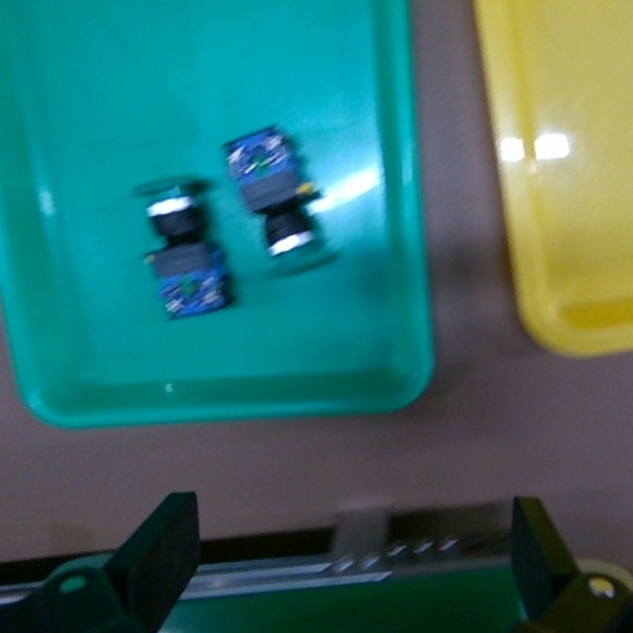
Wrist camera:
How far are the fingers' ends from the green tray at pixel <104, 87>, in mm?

292 mm

